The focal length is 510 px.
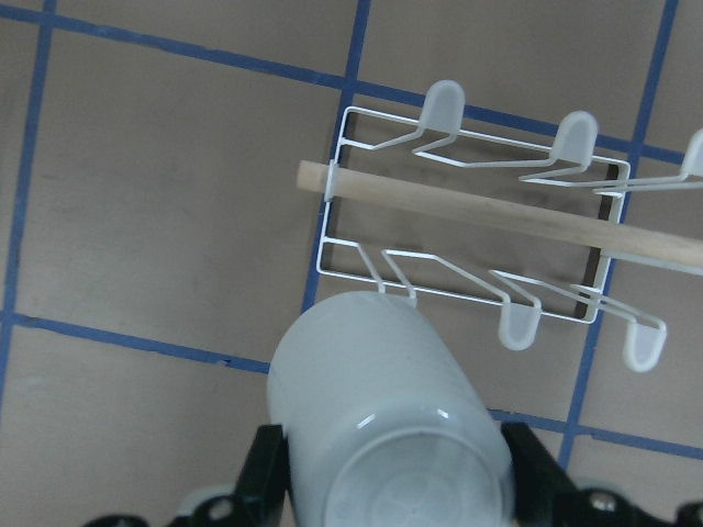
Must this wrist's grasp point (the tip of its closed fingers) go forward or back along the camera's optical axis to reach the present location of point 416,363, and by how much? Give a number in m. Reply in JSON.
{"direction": "back", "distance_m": 0.019}

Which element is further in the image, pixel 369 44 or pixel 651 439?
pixel 651 439

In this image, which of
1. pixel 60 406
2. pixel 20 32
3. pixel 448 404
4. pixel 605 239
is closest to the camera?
pixel 448 404

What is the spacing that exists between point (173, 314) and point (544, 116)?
33.9 centimetres

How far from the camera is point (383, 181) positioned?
0.238m

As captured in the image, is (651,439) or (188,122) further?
(651,439)

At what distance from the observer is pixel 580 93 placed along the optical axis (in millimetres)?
406

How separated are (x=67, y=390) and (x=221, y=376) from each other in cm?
12.9

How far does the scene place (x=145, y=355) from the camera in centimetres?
42.2

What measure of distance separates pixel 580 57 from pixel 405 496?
0.391 metres

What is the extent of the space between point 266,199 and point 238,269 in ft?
0.201

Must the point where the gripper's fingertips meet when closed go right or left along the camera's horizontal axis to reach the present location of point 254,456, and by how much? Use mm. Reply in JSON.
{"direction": "left", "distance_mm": 38}

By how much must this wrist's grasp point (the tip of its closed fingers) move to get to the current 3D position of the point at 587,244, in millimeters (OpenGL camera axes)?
(99, 67, -82)

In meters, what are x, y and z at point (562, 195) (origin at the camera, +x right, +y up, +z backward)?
(0.169, 0.055, -0.413)

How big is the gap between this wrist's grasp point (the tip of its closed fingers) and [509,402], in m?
0.301

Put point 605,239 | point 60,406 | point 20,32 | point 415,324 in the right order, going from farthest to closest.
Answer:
point 60,406, point 20,32, point 605,239, point 415,324

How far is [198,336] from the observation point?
42.1cm

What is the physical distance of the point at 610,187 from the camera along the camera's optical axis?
412mm

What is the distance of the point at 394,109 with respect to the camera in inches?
15.93

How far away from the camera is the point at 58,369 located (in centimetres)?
42.2

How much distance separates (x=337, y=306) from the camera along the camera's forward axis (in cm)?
17.4

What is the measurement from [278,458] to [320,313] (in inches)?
2.05

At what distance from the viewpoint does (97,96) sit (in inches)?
15.73

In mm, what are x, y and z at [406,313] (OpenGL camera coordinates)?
(18, -17, -173)

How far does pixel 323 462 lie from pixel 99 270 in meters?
0.355

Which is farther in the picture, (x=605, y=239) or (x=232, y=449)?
(x=232, y=449)

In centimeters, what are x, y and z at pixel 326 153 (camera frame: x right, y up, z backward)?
(-2.2, 8.8, -40.7)
